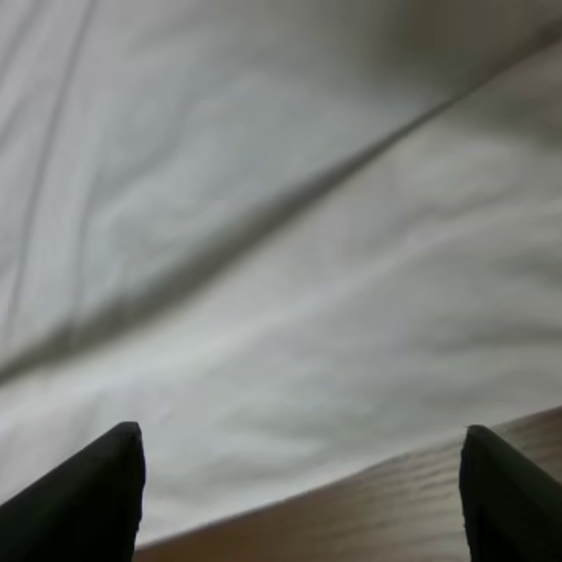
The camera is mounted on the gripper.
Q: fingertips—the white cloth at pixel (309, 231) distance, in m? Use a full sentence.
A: The separation between the fingertips and the white cloth at pixel (309, 231) measures 0.127 meters.
